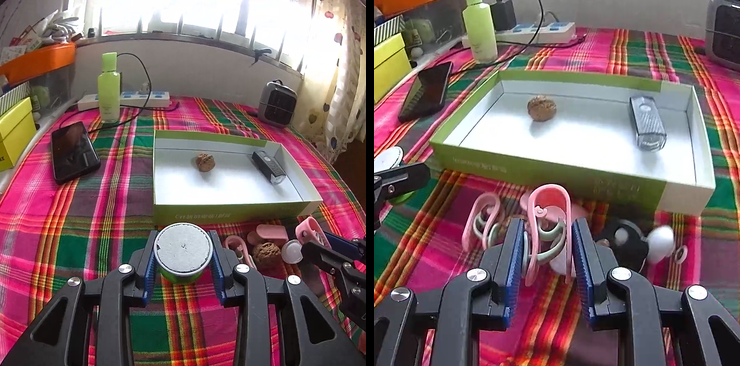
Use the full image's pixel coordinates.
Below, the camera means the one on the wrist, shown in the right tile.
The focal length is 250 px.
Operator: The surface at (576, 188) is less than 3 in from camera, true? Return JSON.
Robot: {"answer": false}
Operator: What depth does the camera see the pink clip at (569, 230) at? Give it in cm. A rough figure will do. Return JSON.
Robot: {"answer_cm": 11}
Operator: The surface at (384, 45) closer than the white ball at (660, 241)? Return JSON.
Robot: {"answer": false}
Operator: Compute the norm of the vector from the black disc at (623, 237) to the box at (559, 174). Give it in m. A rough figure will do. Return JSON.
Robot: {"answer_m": 0.07}
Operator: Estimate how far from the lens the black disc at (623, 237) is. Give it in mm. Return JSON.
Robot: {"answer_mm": 150}
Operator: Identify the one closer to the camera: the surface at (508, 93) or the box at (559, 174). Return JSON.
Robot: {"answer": "box at (559, 174)"}
